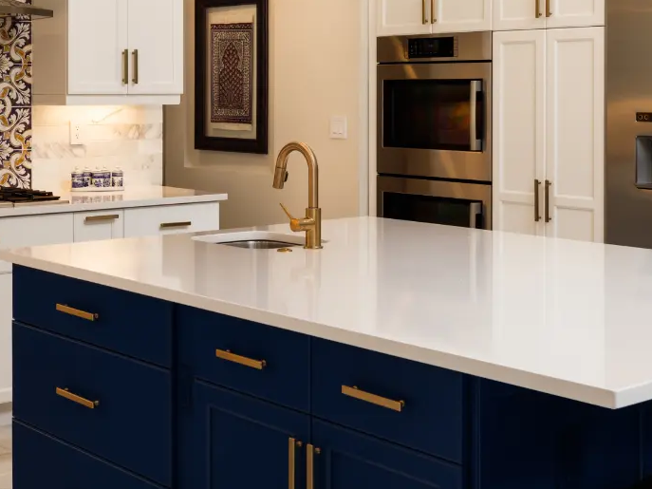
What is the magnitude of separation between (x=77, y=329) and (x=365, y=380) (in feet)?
3.58

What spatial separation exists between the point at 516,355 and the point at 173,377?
1.05 m

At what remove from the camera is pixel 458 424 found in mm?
2236

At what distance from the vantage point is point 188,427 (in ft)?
9.49

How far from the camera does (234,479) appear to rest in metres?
2.77

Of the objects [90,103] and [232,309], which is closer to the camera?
[232,309]

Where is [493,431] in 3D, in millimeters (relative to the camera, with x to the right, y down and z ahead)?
(295, 333, 2255)

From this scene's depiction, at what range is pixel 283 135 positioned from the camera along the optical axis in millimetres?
6489

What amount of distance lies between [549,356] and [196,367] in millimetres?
999

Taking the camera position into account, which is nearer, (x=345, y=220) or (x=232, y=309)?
(x=232, y=309)

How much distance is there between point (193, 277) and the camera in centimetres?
292

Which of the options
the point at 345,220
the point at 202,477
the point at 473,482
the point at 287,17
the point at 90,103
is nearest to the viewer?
the point at 473,482

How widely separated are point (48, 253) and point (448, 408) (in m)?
1.50

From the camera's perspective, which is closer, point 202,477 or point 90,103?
point 202,477

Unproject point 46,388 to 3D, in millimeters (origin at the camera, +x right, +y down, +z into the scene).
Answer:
(-781, 402, 3373)

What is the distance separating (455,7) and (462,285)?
2942 mm

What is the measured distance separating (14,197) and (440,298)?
9.12ft

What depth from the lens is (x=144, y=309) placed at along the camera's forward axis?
2978mm

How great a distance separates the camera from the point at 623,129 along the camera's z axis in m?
5.04

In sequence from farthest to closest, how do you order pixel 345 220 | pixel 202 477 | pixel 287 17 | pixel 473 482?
pixel 287 17, pixel 345 220, pixel 202 477, pixel 473 482

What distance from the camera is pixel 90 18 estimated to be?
5231 mm

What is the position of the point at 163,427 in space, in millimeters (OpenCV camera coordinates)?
(-392, 440, 2943)

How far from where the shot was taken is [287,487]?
103 inches
